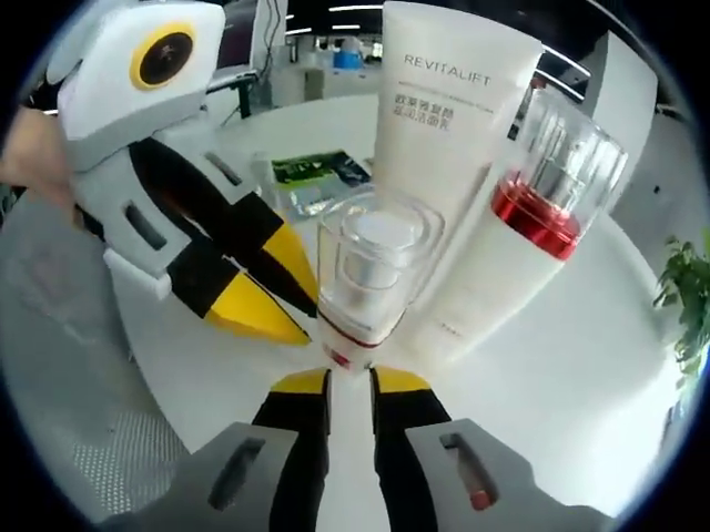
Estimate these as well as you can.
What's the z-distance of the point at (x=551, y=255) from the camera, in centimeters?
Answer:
Approx. 6 cm.
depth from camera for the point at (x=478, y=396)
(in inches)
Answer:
Approx. 5 in.
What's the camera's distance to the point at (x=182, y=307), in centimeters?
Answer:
Approx. 16 cm.
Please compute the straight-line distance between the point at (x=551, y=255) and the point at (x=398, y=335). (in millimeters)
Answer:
Approx. 123 mm.
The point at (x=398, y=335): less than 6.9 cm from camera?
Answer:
No.
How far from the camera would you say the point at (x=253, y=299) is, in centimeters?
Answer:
Approx. 9 cm.
